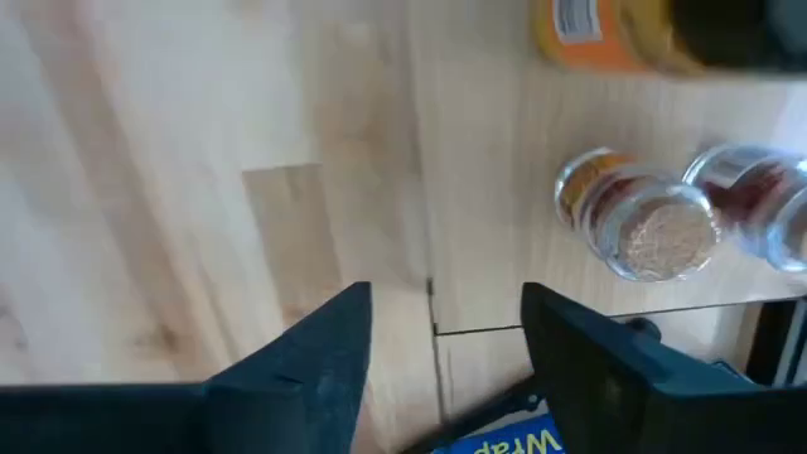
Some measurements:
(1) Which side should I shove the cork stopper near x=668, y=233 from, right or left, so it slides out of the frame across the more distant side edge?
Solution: Right
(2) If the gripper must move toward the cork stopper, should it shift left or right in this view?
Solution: Right
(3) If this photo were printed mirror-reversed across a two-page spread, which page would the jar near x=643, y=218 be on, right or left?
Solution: Left
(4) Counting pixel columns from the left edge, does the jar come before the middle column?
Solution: No
